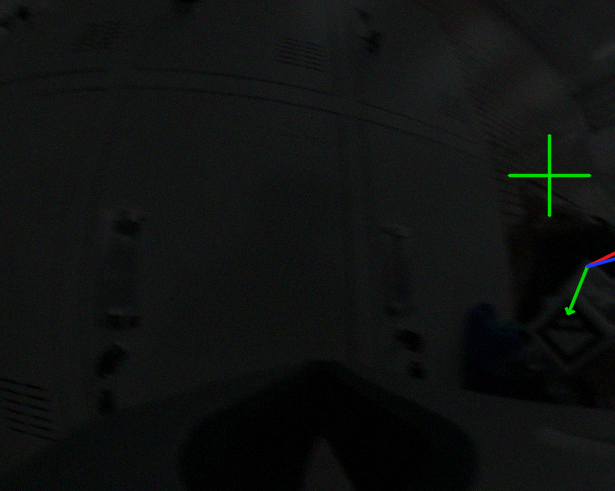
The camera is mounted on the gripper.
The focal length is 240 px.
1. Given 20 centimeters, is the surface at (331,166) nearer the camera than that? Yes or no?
No
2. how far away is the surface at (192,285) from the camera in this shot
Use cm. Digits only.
21
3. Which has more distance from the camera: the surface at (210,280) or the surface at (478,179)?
surface at (478,179)
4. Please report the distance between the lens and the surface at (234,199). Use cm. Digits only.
24
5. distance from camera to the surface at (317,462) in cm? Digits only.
21
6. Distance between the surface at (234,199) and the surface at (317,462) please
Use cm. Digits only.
29
